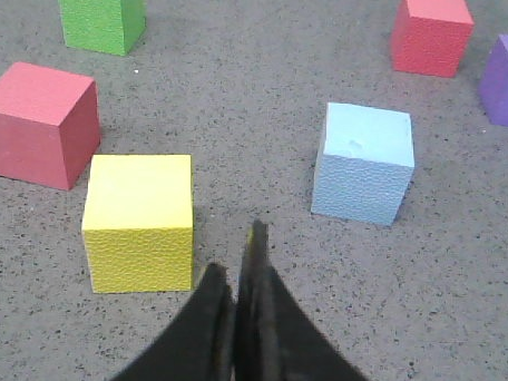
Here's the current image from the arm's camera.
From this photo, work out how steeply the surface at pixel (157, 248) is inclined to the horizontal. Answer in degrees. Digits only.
89

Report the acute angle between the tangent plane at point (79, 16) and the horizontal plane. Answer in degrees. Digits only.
89

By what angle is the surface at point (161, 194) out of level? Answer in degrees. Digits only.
1

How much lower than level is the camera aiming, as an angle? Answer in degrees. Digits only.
44

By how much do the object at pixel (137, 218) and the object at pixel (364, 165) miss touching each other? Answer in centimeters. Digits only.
9

